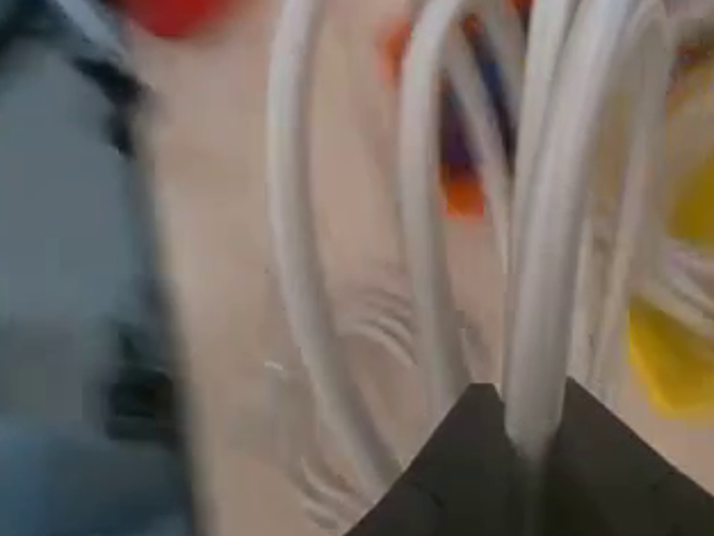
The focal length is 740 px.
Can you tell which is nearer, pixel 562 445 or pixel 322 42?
pixel 562 445

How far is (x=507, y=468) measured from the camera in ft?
0.253

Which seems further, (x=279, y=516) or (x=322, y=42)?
(x=322, y=42)

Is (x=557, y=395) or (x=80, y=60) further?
(x=80, y=60)

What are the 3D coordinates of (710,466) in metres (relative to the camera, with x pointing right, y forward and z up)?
(0.154, 0.304, -0.086)

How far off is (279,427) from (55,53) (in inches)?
17.98

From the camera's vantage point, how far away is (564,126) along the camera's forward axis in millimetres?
87

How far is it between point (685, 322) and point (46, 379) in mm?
1827

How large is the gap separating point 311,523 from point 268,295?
147mm

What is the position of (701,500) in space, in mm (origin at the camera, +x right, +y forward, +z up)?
(33, 66, -22)

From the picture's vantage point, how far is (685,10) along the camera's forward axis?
0.834ft

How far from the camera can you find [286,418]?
1.508 ft

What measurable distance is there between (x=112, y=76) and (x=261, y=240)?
0.246m

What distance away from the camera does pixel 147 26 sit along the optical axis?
1.990 ft

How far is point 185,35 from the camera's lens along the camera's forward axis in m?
0.601

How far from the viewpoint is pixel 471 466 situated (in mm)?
75

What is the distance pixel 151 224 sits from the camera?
23.07 inches

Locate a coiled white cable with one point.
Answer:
(562, 169)
